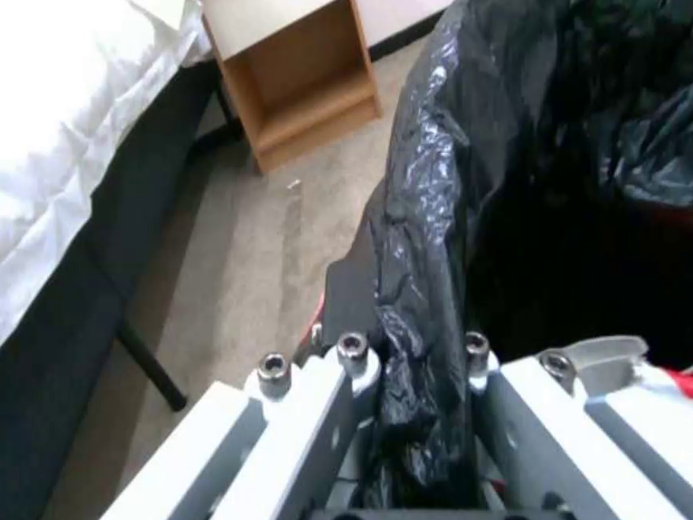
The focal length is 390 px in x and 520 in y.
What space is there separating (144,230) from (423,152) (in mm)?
728

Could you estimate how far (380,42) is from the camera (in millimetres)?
1450

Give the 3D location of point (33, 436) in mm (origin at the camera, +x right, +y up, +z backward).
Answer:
(-337, -143, -420)

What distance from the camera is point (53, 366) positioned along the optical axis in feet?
1.521

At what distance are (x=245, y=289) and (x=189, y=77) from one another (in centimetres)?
53.9

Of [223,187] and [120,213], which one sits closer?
[120,213]

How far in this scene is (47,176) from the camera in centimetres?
44.5

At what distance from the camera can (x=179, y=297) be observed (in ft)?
3.145

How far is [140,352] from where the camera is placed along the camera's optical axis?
2.185 ft

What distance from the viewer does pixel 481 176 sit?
0.118m

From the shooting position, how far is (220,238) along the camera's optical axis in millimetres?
1072

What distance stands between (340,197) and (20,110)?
2.141 ft

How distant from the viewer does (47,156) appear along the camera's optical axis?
0.449 metres

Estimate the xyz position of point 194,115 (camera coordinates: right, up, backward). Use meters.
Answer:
(-0.420, 0.300, -1.073)

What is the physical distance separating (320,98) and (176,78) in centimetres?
42.6

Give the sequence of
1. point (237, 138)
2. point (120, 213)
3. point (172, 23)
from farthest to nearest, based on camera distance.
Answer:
1. point (237, 138)
2. point (172, 23)
3. point (120, 213)

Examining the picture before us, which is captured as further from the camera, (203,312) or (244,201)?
(244,201)

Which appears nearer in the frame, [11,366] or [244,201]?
[11,366]

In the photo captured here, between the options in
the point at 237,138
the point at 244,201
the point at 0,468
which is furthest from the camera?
the point at 237,138

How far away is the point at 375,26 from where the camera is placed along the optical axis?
1.422m

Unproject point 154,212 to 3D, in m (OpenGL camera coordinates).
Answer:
(-0.378, 0.071, -0.767)

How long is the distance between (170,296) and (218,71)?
0.703 m

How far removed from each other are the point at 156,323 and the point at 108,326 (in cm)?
37.2
